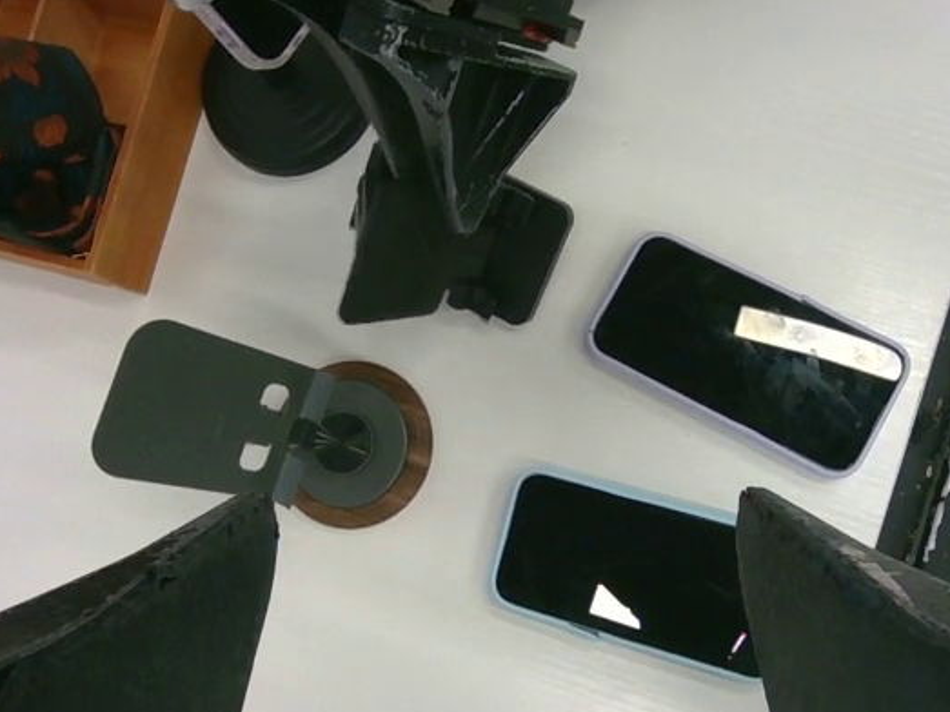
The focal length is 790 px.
Which way, and how far, should the hand shift sideways to be centered on the phone stand near (237, 422)? -> Left: 122 mm
Please tell me the depth of the phone stand near (237, 422) as seen from the camera. -> Roughly 355 mm
